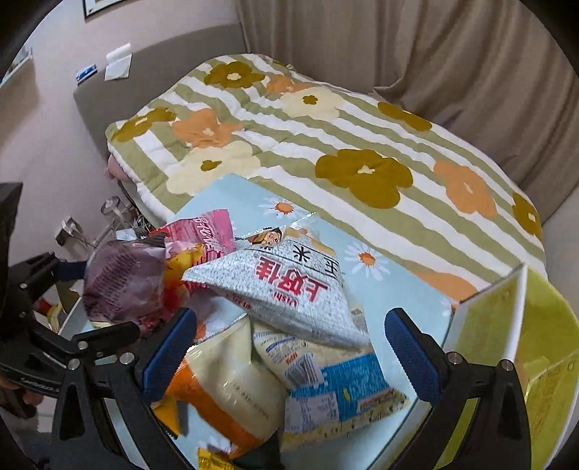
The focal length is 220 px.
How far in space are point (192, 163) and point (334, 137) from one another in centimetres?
47.3

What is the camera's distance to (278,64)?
998mm

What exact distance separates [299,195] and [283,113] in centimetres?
47.8

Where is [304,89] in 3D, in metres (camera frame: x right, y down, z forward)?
(0.063, -0.740, 0.844)

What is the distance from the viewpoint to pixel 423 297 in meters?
0.237

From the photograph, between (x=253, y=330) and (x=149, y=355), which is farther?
(x=253, y=330)

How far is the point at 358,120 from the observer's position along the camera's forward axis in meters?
0.745

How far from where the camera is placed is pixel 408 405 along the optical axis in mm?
168

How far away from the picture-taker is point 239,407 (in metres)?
0.123

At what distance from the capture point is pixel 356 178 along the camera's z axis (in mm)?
575

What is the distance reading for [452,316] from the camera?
0.221 m

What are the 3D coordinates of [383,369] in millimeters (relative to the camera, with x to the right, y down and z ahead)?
(97, 128, 194)

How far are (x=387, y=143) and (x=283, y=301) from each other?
0.771 metres

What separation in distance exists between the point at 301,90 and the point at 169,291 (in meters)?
1.016

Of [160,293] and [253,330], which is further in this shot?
[253,330]

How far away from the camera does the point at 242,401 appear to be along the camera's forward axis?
126mm

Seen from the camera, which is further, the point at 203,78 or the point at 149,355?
the point at 203,78

